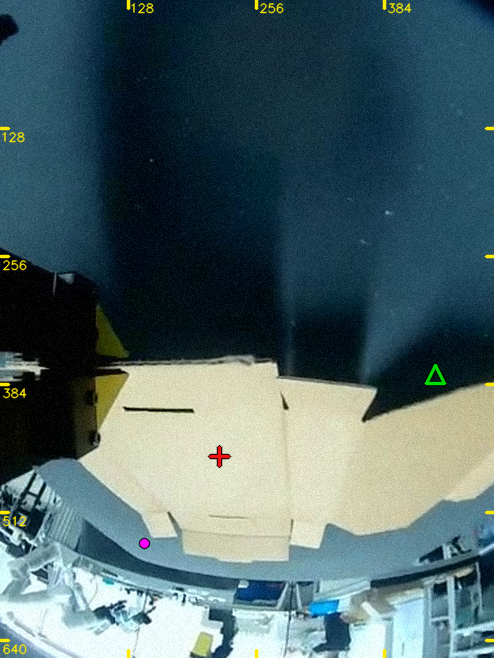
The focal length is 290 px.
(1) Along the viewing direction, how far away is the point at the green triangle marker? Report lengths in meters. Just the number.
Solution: 0.134
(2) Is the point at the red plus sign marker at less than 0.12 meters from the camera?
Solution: No
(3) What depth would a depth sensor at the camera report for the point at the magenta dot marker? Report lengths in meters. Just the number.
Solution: 0.394
